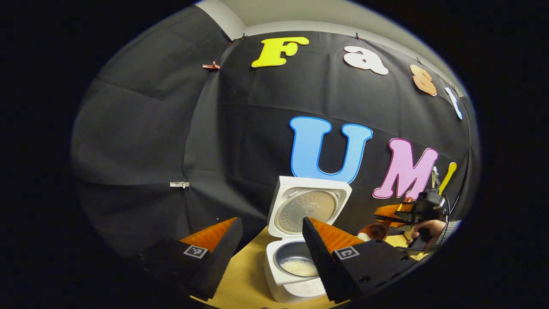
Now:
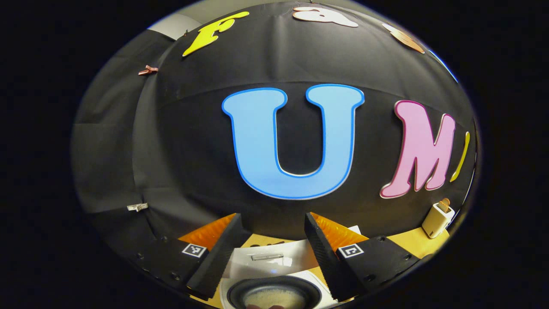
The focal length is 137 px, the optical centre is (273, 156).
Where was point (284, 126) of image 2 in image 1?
[325, 143]
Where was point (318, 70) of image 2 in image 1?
[351, 114]
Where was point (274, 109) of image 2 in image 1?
[323, 133]
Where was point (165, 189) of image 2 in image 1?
[212, 172]
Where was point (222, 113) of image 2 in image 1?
[289, 126]
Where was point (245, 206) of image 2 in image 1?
hidden
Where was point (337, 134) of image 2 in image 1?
[354, 153]
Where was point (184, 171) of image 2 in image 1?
[238, 160]
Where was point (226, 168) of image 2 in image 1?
[280, 163]
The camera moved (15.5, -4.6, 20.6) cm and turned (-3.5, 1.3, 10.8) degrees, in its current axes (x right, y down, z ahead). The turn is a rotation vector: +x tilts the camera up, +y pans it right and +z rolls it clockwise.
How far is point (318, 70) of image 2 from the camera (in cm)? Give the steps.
Match in image 1: (351, 114)
Lens distortion: too large to triangulate
Estimated depth ≈ 25.0 cm
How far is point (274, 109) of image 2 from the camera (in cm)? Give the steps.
Match in image 1: (323, 133)
Lens distortion: too large to triangulate
Estimated depth ≈ 30.0 cm
